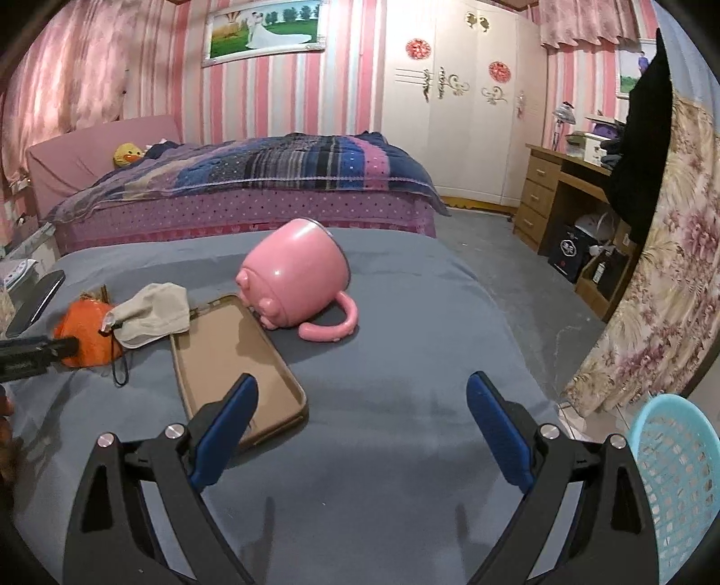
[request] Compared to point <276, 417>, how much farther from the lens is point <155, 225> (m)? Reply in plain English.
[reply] 0.754 m more distance.
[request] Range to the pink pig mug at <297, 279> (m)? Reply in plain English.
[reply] I'd estimate 0.195 m.
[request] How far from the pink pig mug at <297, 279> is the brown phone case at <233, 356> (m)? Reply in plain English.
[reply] Roughly 0.076 m.
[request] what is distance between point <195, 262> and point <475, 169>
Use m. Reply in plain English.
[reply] 2.473 m
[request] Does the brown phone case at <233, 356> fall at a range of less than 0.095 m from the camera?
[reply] nope
